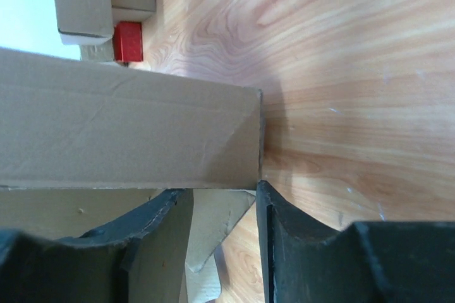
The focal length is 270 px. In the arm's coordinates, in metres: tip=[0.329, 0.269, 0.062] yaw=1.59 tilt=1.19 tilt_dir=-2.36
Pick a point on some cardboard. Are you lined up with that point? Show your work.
Cardboard: pixel (82, 124)
Going straight down, the gripper lands at: (289, 172)
Gap right in the image ≈ 0.009 m (as if seen from straight overhead; perspective puts the point's pixel left of the landing spot)
Gap up in the image ≈ 0.035 m
Image right, in the arm's axes = (cos(yaw), sin(yaw)) = (cos(1.59), sin(1.59)) = (-0.019, 1.000)
Image up, in the arm's axes = (-sin(yaw), cos(yaw)) = (-1.000, -0.019)
Move = gap right × image right + gap up × image up = 0.009 × (-0.019, 1.000) + 0.035 × (-1.000, -0.019) = (-0.035, 0.008) m
Target = tip + move = (0.329, 0.269) + (-0.035, 0.008) = (0.294, 0.277) m
Distance to move = √((-0.035)² + 0.008²) = 0.036 m
Lined up (within 0.02 m)? 0.036 ≥ 0.02, so no
